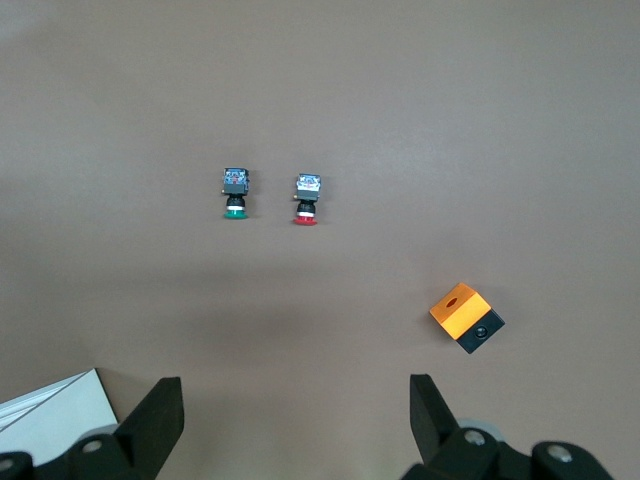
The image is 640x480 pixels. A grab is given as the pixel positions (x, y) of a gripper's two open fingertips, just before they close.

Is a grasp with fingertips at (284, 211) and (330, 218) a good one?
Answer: Yes

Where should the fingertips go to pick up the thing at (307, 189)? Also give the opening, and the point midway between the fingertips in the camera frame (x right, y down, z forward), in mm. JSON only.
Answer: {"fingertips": [[292, 197], [324, 201]], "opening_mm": 53, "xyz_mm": [-22, -68, 627]}

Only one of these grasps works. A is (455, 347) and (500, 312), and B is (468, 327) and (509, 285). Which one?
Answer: A

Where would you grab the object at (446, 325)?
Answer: [[445, 337], [489, 298]]

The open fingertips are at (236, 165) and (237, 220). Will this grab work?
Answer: Yes

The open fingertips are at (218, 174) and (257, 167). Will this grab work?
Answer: Yes

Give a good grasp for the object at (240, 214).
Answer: [[221, 192], [255, 194]]

